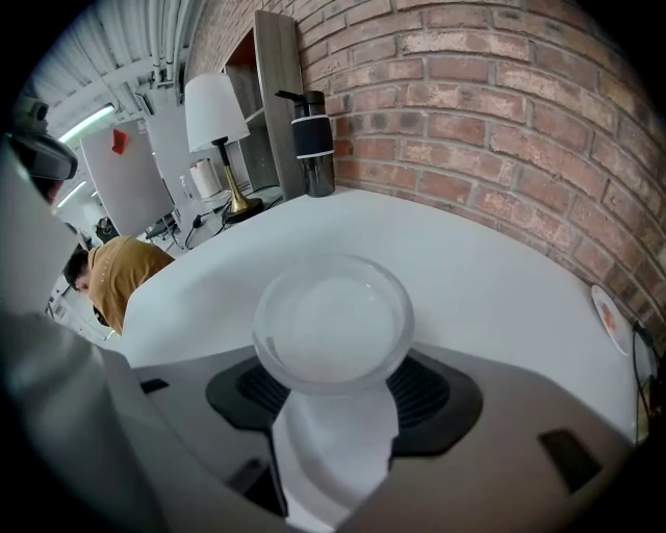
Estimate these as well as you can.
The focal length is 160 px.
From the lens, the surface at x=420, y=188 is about 30.8 centimeters away.
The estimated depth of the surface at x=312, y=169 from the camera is 34.0 centimeters.
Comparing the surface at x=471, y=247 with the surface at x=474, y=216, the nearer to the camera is the surface at x=471, y=247.
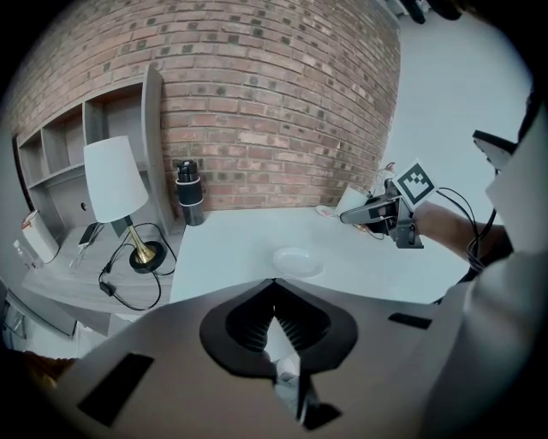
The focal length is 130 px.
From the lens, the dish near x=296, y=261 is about 42.8 centimeters away.
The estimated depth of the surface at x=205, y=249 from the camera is 41.1 centimeters.
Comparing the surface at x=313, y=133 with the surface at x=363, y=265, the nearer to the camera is the surface at x=363, y=265.
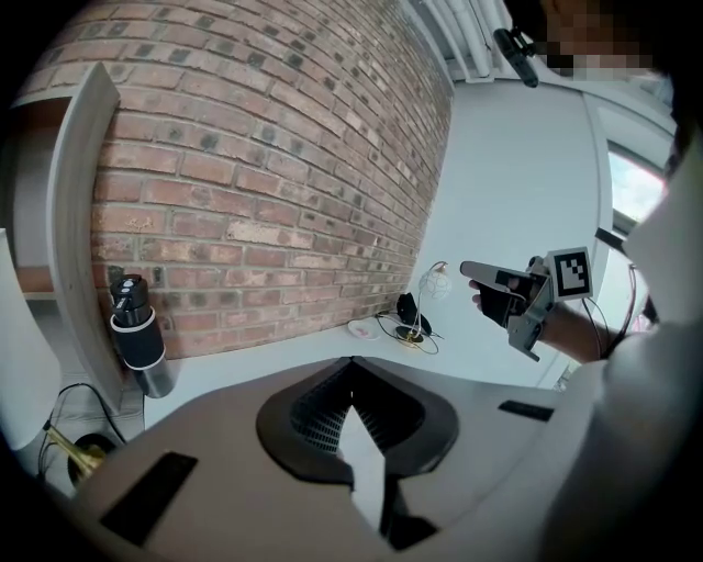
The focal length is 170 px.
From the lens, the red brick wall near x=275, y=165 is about 33.0 centimeters away.
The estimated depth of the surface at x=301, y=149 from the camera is 35.4 centimeters.
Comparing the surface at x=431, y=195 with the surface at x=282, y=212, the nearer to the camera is the surface at x=282, y=212.
